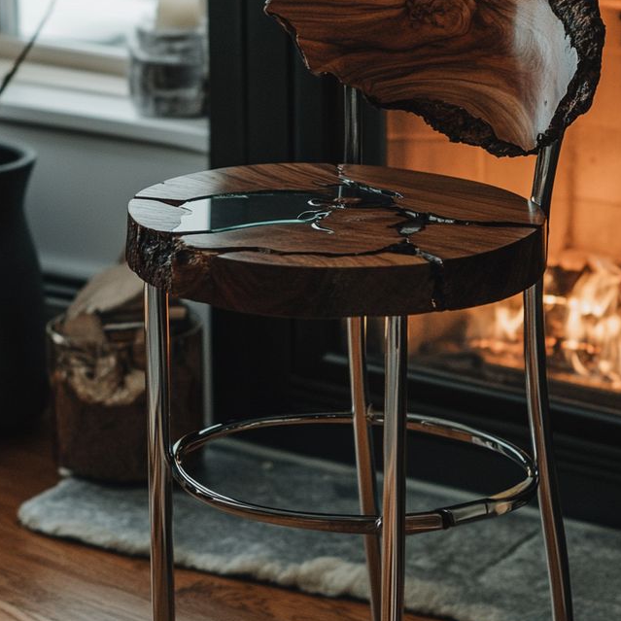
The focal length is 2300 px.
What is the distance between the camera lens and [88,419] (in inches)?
136

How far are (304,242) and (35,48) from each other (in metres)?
2.71

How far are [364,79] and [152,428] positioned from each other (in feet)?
1.56

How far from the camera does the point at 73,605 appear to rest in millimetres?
2971

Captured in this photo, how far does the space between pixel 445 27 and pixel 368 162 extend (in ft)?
3.79

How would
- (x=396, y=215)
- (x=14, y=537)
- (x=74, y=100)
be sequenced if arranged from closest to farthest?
(x=396, y=215) → (x=14, y=537) → (x=74, y=100)

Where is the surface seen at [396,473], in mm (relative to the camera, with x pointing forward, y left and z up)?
(1858, -70, -132)

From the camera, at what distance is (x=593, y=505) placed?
329 cm

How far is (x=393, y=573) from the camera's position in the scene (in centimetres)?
189

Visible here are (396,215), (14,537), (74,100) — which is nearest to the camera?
(396,215)

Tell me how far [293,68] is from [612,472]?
75 cm

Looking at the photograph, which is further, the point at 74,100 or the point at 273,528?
the point at 74,100

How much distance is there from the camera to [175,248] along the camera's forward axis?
6.09ft

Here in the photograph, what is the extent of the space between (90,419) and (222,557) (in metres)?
0.42

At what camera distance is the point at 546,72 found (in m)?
2.12

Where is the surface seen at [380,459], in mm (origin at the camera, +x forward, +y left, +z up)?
(3475, -106, -225)

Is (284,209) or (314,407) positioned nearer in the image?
(284,209)

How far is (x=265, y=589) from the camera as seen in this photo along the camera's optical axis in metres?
3.04

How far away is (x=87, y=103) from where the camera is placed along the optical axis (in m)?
4.12

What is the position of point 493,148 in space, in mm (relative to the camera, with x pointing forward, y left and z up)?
(2242, -178, 158)

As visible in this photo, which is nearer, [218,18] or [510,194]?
[510,194]

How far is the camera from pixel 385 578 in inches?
75.1

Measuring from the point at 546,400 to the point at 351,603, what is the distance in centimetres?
83
